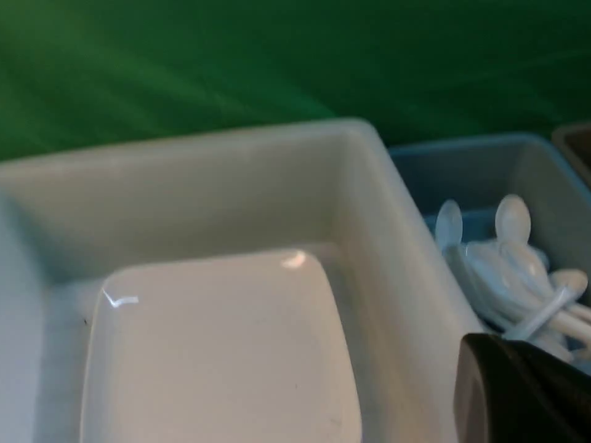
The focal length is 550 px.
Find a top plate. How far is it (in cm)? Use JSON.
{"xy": [218, 351], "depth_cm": 53.5}
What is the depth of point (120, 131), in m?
0.545
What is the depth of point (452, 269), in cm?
57.9
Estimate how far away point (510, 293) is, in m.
0.556
